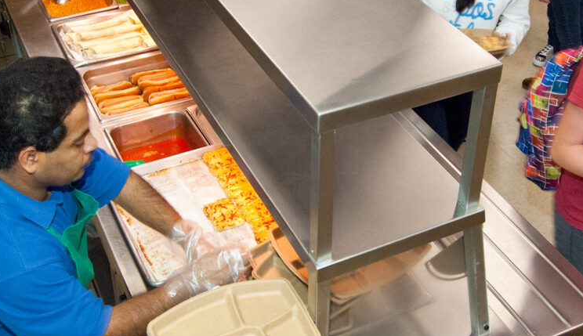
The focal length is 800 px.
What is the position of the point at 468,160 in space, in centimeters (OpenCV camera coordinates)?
(40, -2, 178)

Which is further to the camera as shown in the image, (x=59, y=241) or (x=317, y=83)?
(x=59, y=241)

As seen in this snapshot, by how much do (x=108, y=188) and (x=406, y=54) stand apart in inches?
44.3

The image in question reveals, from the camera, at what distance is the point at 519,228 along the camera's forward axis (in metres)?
2.48

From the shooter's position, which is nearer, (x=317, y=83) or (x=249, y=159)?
(x=317, y=83)

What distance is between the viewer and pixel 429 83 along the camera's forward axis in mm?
1580

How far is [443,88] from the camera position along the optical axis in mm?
1607

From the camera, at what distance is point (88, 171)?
2394 mm

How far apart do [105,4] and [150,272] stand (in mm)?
1859

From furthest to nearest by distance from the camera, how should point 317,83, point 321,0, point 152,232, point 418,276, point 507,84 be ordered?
1. point 507,84
2. point 152,232
3. point 418,276
4. point 321,0
5. point 317,83

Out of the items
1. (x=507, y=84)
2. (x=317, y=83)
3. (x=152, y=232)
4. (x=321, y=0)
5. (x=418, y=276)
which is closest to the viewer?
(x=317, y=83)

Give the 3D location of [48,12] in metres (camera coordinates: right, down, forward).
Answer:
(-1.16, -0.74, 3.82)

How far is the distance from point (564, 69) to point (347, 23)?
1.03m

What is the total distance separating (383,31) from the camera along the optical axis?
1.77 m

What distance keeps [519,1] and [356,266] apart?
5.54 ft

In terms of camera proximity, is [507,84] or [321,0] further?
[507,84]

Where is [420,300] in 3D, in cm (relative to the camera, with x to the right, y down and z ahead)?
(35, 35, 219)

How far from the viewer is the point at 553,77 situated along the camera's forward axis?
253 centimetres

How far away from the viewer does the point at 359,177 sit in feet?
6.71

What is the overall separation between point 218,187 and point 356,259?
120 centimetres

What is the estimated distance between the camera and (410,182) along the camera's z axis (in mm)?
2022

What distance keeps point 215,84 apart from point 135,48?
1.33 meters

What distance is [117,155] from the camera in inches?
120
